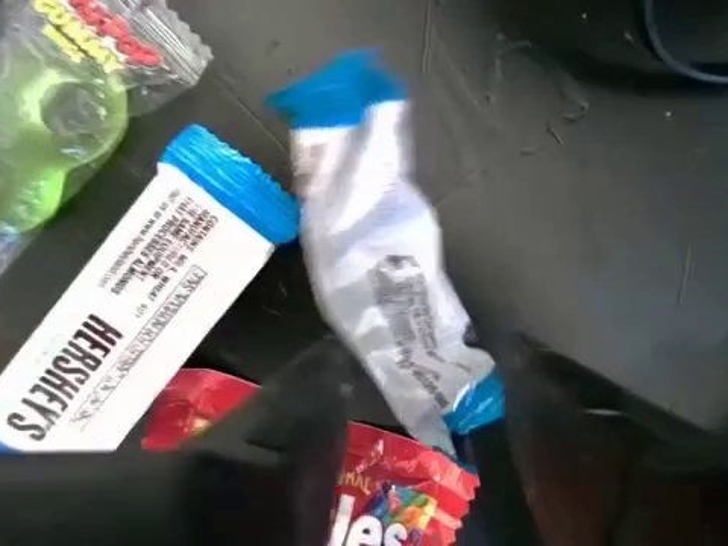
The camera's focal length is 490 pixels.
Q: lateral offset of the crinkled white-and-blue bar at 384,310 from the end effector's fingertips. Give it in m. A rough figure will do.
Left: 0.01 m.
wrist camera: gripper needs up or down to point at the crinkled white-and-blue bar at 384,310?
Up.
